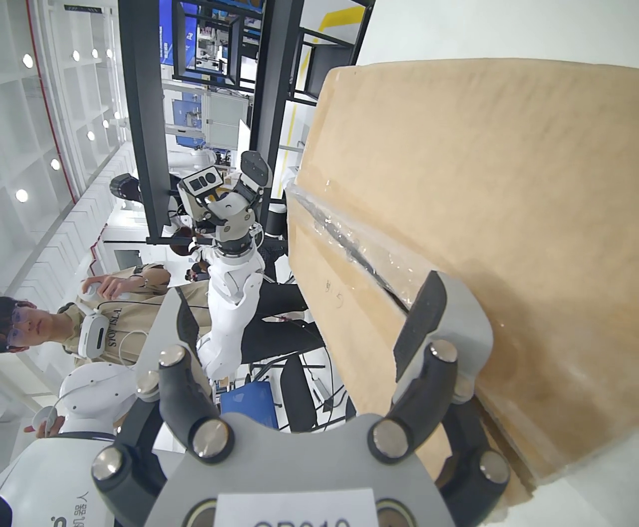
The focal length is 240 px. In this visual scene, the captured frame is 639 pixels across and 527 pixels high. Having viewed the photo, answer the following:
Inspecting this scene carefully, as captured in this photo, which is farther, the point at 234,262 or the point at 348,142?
the point at 234,262

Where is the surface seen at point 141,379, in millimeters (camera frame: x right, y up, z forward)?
(-54, -37, 77)

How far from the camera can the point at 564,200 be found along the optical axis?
71mm

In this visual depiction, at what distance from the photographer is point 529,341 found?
0.258 feet

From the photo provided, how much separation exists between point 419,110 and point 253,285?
419 millimetres

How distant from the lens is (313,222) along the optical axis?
243 mm

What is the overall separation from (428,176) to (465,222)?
0.034m

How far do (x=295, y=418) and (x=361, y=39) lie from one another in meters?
1.584

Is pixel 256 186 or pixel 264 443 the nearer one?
pixel 264 443

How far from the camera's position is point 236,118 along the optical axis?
10.166 feet

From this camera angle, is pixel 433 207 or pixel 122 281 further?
pixel 122 281

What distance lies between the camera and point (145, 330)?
2.703ft

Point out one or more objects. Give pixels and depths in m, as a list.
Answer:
- cardboard (474,190): 0.099 m

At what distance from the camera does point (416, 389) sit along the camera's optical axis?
0.066m

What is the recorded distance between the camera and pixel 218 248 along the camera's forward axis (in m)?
0.411

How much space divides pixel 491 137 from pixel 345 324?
0.160m

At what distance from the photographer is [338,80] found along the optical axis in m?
0.209

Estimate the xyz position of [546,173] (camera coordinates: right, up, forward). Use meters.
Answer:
(0.082, 0.032, 0.076)
